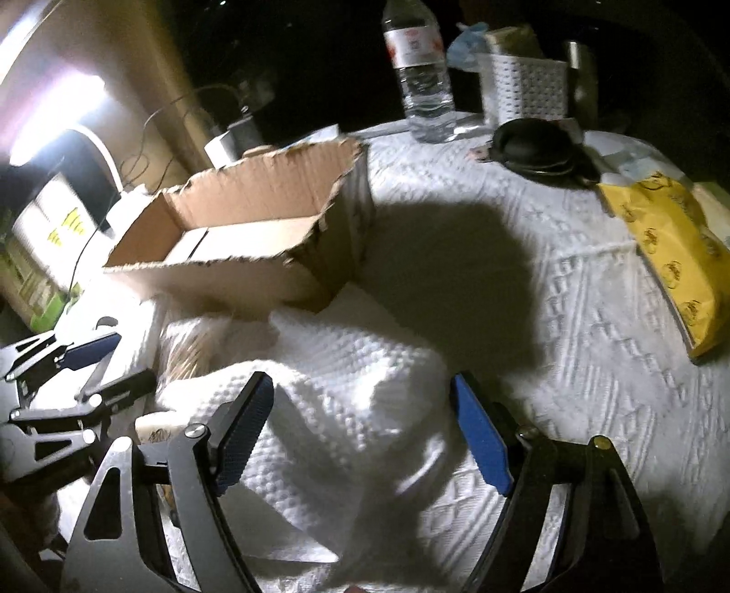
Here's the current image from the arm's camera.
1. In terms of distance from the camera, does the crumpled white paper towel at column 346, row 397 exceed the white perforated basket at column 524, row 86?
Nope
2. depth check: the point at column 222, row 157 vs the point at column 172, row 102, which is farther
The point at column 172, row 102
3. Straight-line distance, the white perforated basket at column 524, row 86 to the crumpled white paper towel at column 346, row 397?
About 35.6 centimetres
4. How long would a straight line from the point at column 463, row 287 to the point at column 222, row 157 be?
About 34.6 centimetres
5. the depth at the point at column 343, row 293?
About 15.1 centimetres
6. how far the point at column 172, row 102 from the point at column 441, row 176
About 55.3 centimetres
7. How much is the distance from the point at column 343, row 293 to the point at column 552, row 325?
About 11.9 centimetres
